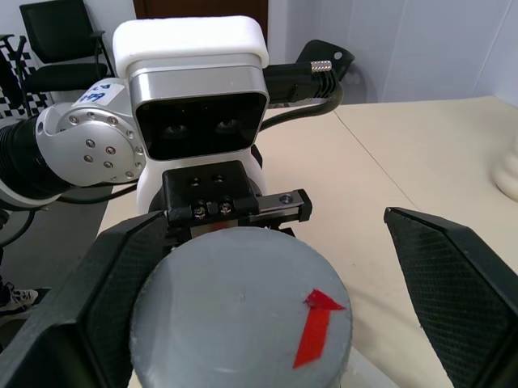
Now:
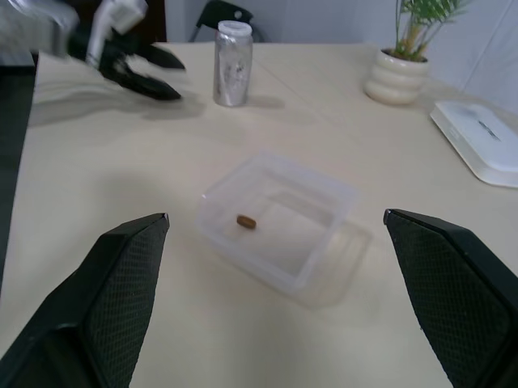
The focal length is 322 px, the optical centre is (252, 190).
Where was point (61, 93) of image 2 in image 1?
hidden
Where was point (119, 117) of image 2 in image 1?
hidden
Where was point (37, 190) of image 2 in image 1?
hidden
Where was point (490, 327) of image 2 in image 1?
on the gripper
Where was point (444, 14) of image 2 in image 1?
out of view
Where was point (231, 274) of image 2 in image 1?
out of view
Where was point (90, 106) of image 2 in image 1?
hidden
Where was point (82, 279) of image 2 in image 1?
on the gripper
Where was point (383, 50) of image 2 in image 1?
out of view
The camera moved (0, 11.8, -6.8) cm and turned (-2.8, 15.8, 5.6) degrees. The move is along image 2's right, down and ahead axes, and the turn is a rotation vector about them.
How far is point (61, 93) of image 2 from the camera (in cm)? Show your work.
In image 1: hidden, so can't triangulate
Depth by eye ≈ 45.4 cm
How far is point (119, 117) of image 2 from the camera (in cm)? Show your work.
In image 1: hidden, so can't triangulate
Depth by eye ≈ 42.2 cm
